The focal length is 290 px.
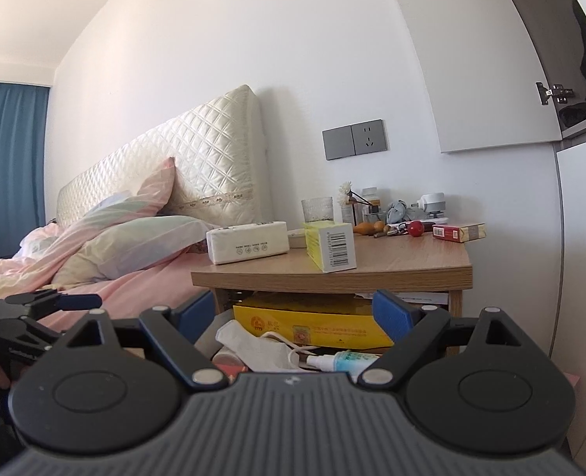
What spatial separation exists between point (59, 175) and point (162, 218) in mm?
2165

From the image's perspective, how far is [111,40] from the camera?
1298mm

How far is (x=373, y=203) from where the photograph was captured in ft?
2.23

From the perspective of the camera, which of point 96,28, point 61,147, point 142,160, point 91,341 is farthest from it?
point 61,147

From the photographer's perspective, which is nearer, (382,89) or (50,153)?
(382,89)

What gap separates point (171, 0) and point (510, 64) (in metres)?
1.50

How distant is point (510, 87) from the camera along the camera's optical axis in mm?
491

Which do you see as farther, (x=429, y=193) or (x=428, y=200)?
(x=429, y=193)

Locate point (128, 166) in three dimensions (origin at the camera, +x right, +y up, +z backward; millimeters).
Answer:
(-686, 291, -1039)

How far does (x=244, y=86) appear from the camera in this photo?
2.605 feet

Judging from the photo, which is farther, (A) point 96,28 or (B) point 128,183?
(A) point 96,28

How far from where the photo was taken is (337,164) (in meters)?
0.78

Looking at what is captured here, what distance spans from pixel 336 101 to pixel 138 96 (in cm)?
102.5

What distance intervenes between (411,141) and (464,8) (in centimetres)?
43.9

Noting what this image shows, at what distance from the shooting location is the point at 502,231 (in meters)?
0.59

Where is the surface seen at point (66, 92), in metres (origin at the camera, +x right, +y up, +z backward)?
(-2.021, 1.259, -1.732)

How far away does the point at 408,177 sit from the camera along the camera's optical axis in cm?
69.0

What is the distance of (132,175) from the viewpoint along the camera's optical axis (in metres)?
1.01

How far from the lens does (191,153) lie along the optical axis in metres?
0.84

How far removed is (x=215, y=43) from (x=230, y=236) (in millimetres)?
881

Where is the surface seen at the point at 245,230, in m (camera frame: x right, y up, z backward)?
(-0.080, 0.013, -0.484)

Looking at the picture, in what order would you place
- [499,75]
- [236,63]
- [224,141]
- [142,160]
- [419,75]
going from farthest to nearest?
[142,160] > [236,63] > [224,141] > [419,75] > [499,75]

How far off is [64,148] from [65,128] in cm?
16.9
